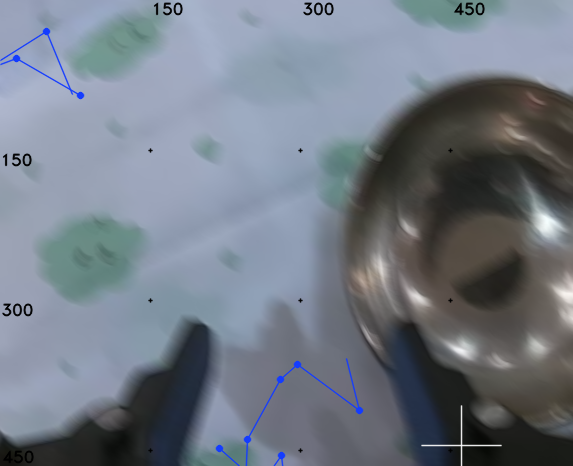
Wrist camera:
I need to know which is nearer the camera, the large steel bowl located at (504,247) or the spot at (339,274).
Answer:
The nearer one is the large steel bowl located at (504,247).
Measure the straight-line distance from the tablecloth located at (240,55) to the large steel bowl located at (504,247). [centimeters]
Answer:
My estimate is 16.8 centimetres.
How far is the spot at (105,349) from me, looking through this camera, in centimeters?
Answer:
The depth is 20.4 centimetres.
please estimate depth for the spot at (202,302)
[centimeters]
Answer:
I'd say 20.2 centimetres.
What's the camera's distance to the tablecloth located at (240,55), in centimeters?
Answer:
Depth: 22.6 centimetres.
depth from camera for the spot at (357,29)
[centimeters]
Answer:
About 22.1 centimetres from the camera.
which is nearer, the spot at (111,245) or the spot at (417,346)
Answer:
It's the spot at (417,346).
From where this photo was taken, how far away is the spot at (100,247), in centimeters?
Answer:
Around 21.3 centimetres.
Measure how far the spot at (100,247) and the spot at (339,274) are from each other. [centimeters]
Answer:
Roughly 12.3 centimetres in a straight line.
